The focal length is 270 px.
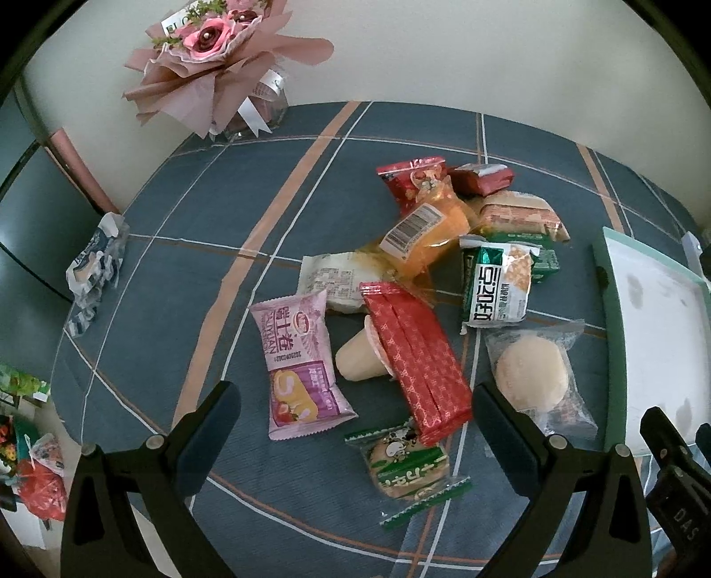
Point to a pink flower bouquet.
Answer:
(222, 58)

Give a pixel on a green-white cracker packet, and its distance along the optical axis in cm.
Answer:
(497, 284), 18.4 cm

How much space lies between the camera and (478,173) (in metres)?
0.230

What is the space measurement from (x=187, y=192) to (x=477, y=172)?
50.0cm

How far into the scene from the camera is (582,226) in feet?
0.939

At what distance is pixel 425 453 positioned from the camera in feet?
0.539

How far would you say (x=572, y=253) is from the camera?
0.897 feet

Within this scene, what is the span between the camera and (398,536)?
0.173 meters

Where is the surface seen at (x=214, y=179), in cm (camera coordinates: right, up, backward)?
(-26.8, 24.0, -43.6)

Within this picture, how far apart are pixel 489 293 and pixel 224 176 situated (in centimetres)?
48.9

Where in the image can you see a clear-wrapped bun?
[533,378]

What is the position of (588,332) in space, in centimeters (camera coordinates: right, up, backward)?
(27.2, -3.2, -23.0)

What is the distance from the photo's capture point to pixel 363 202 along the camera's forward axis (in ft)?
1.146

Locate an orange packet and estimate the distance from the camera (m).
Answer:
(426, 231), 0.204 m

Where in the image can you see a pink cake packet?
[298,364]

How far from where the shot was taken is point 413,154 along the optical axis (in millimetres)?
382

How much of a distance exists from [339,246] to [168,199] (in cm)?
40.5

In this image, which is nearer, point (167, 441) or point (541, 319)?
point (167, 441)

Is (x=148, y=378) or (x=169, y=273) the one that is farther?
(x=169, y=273)

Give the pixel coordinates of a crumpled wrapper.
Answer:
[95,271]

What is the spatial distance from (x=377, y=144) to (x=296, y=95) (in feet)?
0.790

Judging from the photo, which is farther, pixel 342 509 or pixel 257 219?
pixel 257 219

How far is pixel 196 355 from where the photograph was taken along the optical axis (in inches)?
10.79
